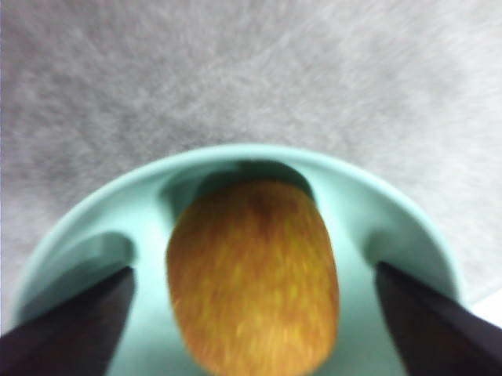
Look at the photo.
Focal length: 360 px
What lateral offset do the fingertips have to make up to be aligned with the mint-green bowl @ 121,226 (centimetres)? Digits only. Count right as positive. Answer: -4.3
